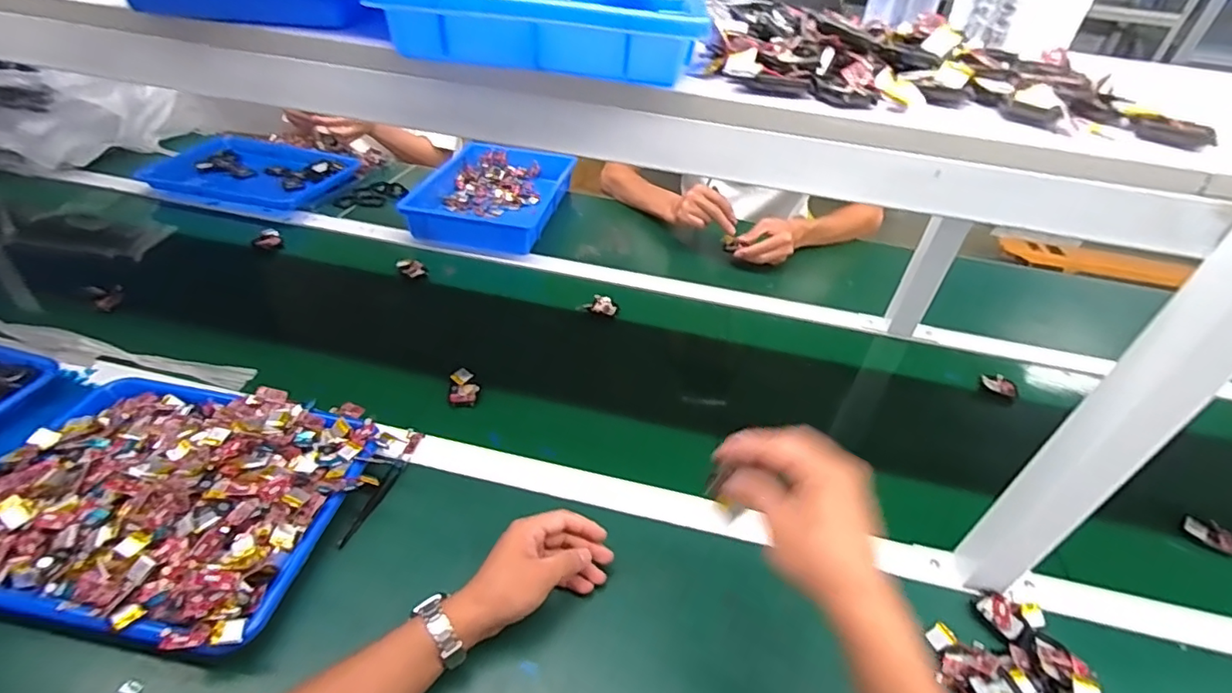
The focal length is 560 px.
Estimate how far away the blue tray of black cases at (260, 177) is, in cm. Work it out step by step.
Opposite edges: (134, 176), (359, 162)
Actual size ≈ 43.1 cm
Size in the image = √((359 - 134)² + (176 - 162)²) = 225 px
Depth = focal length × actual size / size in the image = 560 × 43.1 / 225 = 107.3 cm
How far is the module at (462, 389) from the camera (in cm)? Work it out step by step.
Opposite edges: (464, 367), (464, 406)
Actual size ≈ 5.1 cm
Size in the image = 406 - 367 = 39 px
Depth = focal length × actual size / size in the image = 560 × 5.1 / 39 = 73.2 cm
